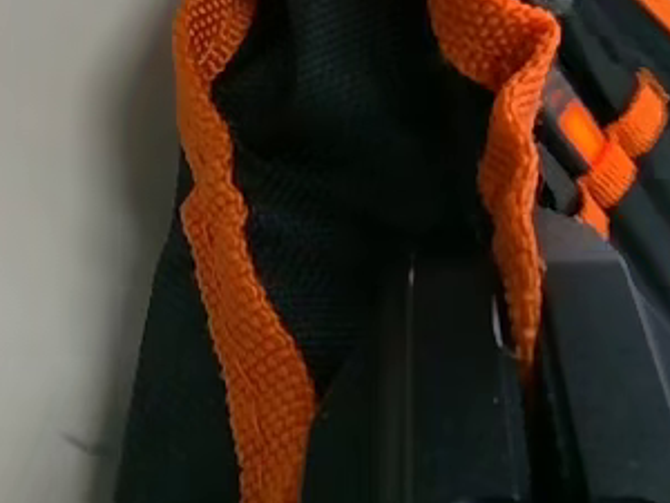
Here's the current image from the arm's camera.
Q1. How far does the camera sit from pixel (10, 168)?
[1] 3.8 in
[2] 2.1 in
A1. 1

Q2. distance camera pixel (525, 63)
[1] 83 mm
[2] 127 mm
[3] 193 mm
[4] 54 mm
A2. 1

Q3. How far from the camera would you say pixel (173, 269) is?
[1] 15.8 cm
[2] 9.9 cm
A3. 2

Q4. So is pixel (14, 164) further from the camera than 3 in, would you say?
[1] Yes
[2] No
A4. 1

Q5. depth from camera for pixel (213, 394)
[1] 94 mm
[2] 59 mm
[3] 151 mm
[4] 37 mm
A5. 1

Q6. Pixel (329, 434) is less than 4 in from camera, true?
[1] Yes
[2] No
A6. 1

